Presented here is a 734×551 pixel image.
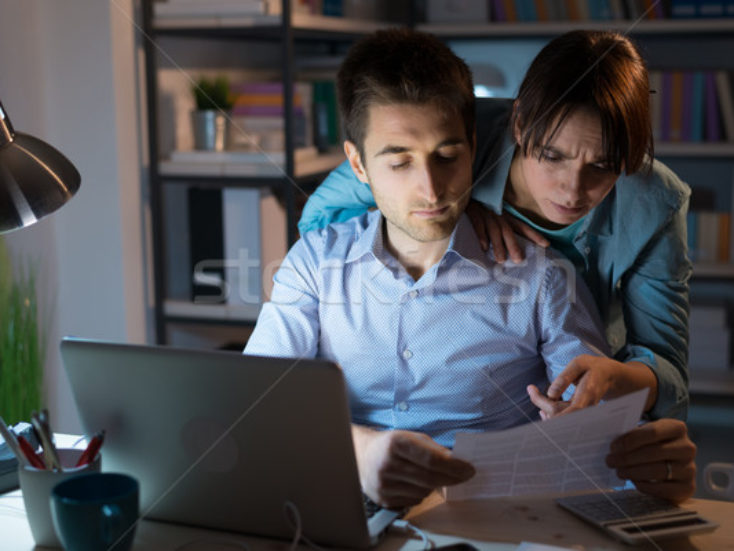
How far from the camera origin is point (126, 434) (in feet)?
3.33

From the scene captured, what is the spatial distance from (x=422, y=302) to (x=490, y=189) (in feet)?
0.83

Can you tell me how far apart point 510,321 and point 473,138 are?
1.03ft

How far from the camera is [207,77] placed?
2744 mm

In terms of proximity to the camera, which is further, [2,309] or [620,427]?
[2,309]

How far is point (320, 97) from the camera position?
2.94 m

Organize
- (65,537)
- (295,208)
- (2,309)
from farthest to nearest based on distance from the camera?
(295,208) → (2,309) → (65,537)

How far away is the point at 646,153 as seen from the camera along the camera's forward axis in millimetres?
1574

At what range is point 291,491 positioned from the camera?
0.96m

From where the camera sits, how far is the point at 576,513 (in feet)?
3.42

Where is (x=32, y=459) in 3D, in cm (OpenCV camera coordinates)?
(-37, 20, 101)

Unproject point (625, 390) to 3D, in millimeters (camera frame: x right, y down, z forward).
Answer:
(367, 163, 1278)

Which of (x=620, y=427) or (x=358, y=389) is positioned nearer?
(x=620, y=427)

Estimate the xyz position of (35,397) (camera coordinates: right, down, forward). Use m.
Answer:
(-0.79, 0.29, 2.18)

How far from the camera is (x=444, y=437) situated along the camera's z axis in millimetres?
1436

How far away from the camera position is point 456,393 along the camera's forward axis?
57.0 inches

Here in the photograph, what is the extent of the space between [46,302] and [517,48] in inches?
78.9

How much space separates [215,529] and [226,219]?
5.48 ft

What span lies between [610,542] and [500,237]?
630mm

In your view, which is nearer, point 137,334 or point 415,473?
point 415,473

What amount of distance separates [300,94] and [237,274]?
576 mm

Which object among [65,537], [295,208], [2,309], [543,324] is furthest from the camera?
[295,208]

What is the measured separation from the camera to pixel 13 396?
2.13 m
